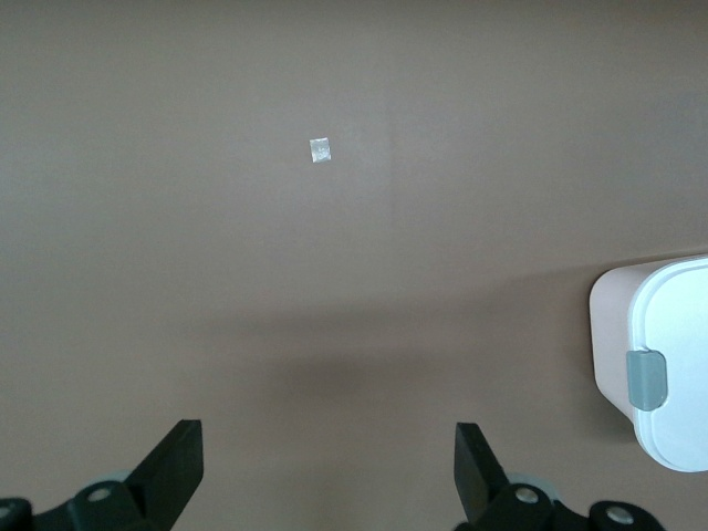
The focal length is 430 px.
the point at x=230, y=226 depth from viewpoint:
0.577m
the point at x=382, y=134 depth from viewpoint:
0.564m
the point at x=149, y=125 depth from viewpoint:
0.559m
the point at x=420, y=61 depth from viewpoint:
0.553m
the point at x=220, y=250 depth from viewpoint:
0.582m
